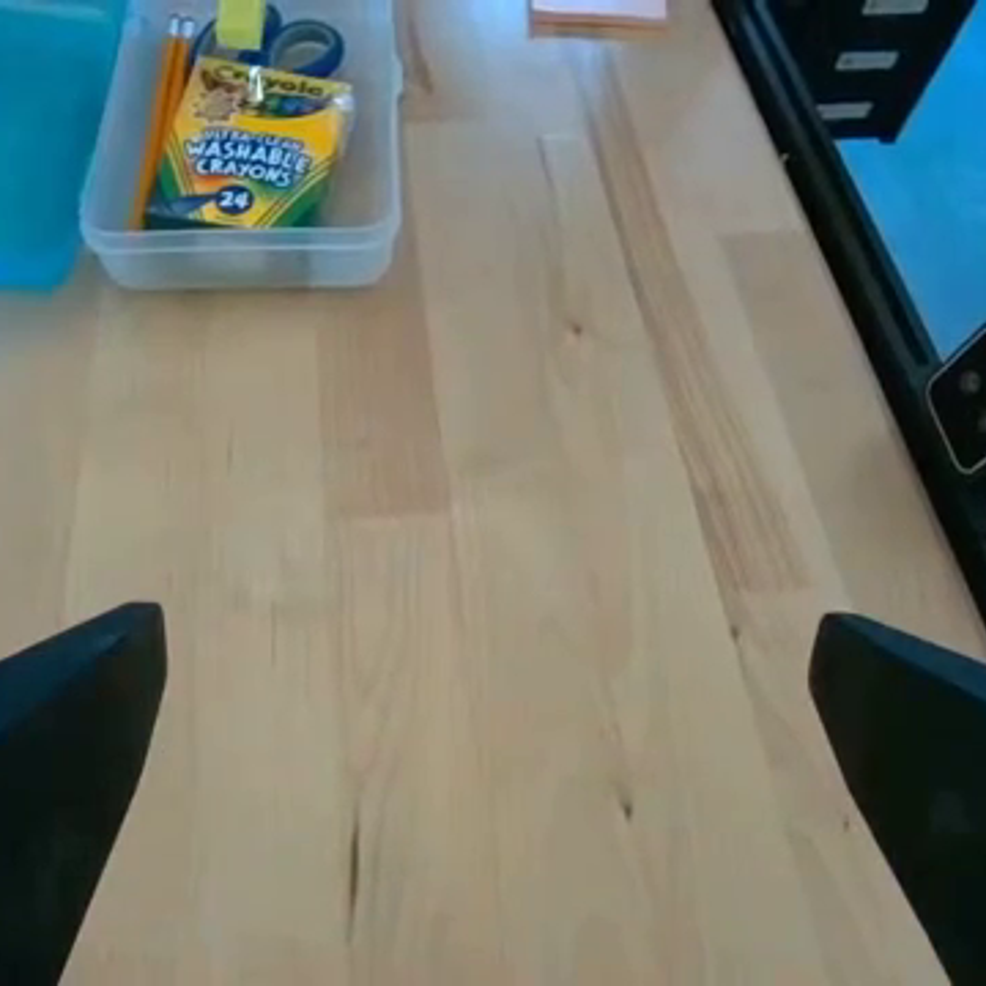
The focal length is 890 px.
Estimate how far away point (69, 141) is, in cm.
43.1
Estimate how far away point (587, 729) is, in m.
0.29
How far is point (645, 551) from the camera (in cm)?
32.9
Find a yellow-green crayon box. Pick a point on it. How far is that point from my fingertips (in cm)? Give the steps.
Where the fingertips would meet: pixel (493, 656), depth ~ 11.0 cm
Yellow-green crayon box: pixel (253, 149), depth ~ 38.0 cm
Forward = object depth - fingertip depth = 38.0 - 11.0 = 27.0 cm
Right of the fingertips ~ -7.8 cm
Down from the fingertips ~ -17.0 cm
Straight-line distance = sqrt(forward**2 + right**2 + down**2) = sqrt(27.0**2 + (-7.8)**2 + (-17.0)**2) = 32.8 cm
